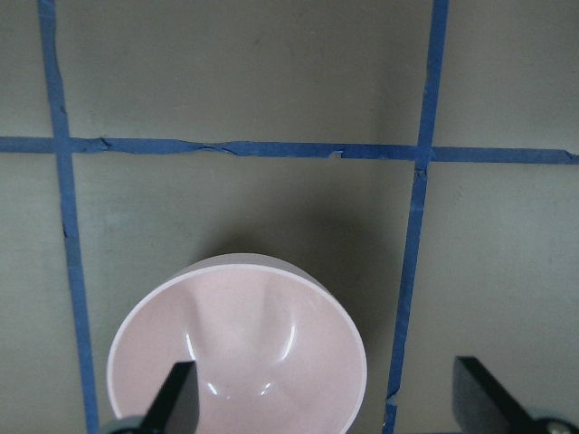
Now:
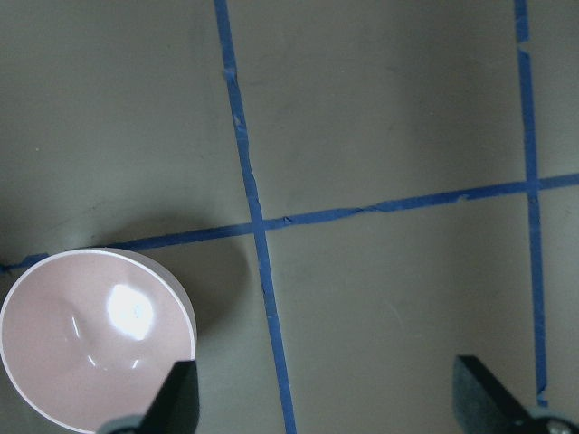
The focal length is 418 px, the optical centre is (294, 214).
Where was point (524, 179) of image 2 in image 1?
[414, 144]
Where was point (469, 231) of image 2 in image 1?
[338, 197]
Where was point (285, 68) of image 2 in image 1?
out of view
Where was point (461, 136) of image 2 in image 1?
[347, 73]
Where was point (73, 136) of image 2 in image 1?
out of view
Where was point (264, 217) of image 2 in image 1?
[72, 134]
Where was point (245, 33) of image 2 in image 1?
out of view
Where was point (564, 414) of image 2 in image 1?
[413, 422]
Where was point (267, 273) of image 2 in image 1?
[70, 210]
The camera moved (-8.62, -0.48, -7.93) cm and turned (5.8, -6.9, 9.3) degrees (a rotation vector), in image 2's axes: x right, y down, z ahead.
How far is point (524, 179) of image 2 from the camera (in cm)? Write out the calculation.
Same point in image 1: (414, 144)
Lens distortion: small
Without the rotation = (414, 144) rotated by (-5.8, 6.9, -9.3) degrees = (458, 162)
Shift in x = 458 − 524 = -66 px
Pixels from centre = 458 − 294 = 164 px
Depth = (focal length × move right − pixels from centre × move ahead) / shift = (418 × (-8.62) − 164 × (-7.93)) / (-66) = (-3603.16 − (-1300.52)) / (-66) = -2302.64 / (-66) = 34.9 cm
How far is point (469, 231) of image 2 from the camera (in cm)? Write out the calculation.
Same point in image 1: (338, 197)
Lens distortion: small
Without the rotation = (338, 197) rotated by (-5.8, 6.9, -9.3) degrees = (390, 228)
Shift in x = 390 − 469 = -79 px
Pixels from centre = 390 − 294 = 96 px
Depth = (focal length × move right − pixels from centre × move ahead) / shift = (418 × (-8.62) − 96 × (-7.93)) / (-79) = (-3603.16 − (-761.28)) / (-79) = -2841.88 / (-79) = 36.0 cm
